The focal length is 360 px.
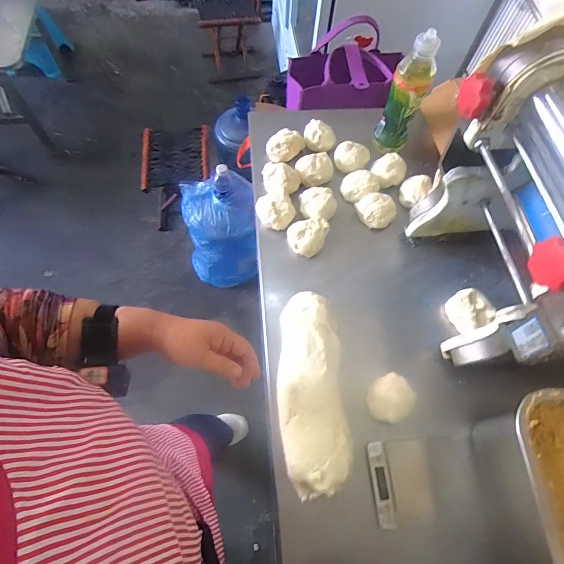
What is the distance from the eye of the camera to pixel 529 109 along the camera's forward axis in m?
0.395

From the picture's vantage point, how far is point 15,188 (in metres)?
1.597

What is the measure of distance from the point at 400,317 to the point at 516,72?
0.371 meters

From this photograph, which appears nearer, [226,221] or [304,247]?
[304,247]

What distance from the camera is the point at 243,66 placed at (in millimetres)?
2082

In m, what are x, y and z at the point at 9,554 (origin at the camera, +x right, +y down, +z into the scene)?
(-0.137, 0.137, 0.178)

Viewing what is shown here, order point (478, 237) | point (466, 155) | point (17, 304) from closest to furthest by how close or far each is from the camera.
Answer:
point (17, 304) < point (466, 155) < point (478, 237)

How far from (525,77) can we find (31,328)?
56.8 cm

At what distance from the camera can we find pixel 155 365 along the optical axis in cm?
133.3

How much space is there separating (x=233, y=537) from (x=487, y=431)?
0.952 metres

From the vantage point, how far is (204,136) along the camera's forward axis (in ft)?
4.631

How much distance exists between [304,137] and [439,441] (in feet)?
2.089

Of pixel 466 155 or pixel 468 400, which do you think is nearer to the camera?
pixel 466 155

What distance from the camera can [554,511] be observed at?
43.8 centimetres

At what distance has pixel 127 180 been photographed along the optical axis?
1724 millimetres

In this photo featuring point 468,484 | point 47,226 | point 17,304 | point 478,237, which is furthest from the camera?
point 47,226

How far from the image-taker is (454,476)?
577mm

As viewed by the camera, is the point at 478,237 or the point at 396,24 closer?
the point at 478,237

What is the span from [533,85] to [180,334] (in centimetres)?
46.4

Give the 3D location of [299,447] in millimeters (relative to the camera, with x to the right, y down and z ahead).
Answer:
(23, 221, 475)

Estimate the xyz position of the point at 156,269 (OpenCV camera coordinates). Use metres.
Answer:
(-0.546, -0.057, 1.551)

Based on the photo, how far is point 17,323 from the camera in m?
0.364

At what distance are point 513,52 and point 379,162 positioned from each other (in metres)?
0.349
